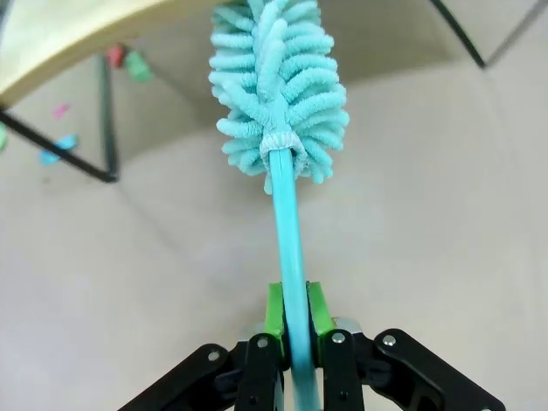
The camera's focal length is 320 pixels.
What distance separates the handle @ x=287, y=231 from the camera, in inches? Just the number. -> 4.9
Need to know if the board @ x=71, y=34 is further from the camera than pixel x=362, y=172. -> No
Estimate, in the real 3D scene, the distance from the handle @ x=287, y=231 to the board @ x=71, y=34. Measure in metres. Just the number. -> 0.138
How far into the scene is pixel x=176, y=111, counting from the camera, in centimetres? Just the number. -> 27.8
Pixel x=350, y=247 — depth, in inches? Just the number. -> 9.7
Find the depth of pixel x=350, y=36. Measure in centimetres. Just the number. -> 28.9
